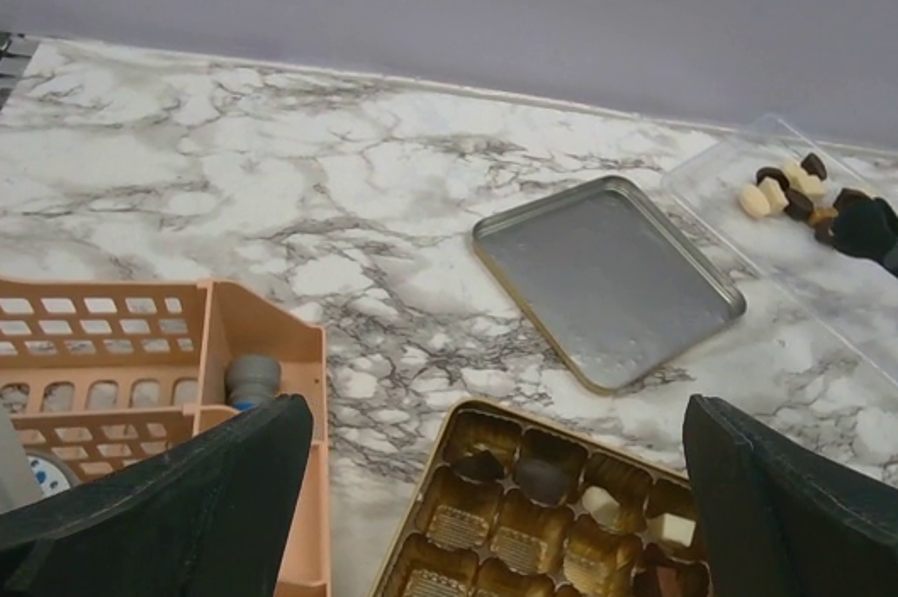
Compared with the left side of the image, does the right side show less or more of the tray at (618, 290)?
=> more
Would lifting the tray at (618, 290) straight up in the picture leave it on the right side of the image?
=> yes
